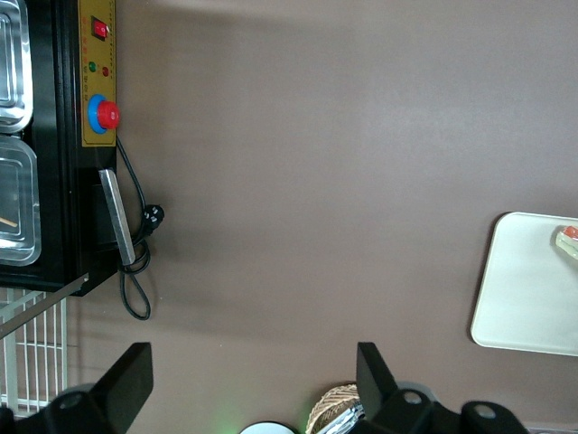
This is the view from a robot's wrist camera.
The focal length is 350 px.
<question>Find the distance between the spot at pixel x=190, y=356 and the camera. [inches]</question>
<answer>26.6 in.</answer>
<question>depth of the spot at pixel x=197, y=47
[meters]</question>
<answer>0.561 m.</answer>
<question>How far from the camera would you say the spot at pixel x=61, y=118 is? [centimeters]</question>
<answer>44.7 cm.</answer>
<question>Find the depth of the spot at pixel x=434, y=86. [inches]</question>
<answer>22.0 in.</answer>
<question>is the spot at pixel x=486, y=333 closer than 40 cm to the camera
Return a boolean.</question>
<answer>False</answer>
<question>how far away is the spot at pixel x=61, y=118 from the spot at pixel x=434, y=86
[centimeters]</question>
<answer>54.4 cm.</answer>
